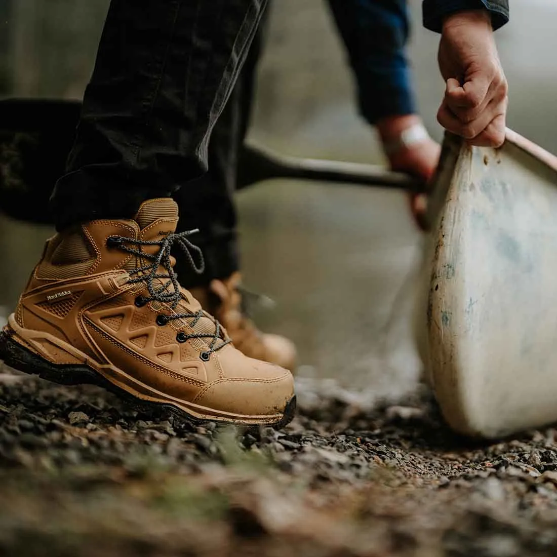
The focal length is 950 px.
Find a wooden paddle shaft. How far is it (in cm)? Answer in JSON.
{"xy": [316, 171], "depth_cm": 149.3}
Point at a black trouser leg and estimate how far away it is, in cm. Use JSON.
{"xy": [219, 185], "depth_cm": 117.2}
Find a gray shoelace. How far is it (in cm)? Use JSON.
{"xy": [171, 280], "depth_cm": 92.9}
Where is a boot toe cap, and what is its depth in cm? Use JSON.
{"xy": [250, 395], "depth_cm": 93.7}
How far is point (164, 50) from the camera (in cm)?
86.3
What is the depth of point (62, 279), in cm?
90.5
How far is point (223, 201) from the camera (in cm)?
118.5
